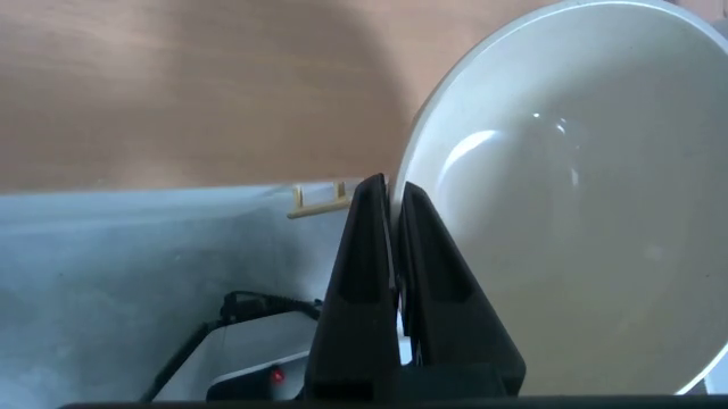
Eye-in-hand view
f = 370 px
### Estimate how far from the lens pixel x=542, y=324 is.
Roughly 176 mm

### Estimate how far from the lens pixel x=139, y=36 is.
Roughly 144 mm

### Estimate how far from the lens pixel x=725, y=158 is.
Roughly 155 mm

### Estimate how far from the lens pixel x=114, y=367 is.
Roughly 781 mm

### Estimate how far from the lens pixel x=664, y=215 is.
Roughly 173 mm

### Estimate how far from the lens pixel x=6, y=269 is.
Roughly 688 mm

